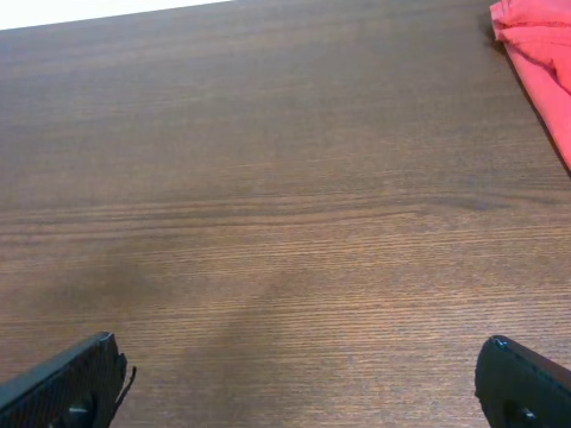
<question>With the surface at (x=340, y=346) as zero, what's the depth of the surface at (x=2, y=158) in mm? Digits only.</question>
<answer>162</answer>
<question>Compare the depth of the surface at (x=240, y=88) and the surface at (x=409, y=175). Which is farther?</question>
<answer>surface at (x=240, y=88)</answer>
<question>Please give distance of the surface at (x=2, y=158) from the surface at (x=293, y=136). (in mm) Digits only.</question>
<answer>294</answer>
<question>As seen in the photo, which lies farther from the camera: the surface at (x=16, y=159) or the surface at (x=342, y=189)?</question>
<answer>surface at (x=16, y=159)</answer>
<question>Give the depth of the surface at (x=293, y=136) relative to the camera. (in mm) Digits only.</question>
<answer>358</answer>
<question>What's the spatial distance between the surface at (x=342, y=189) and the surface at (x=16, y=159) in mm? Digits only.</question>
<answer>326</answer>
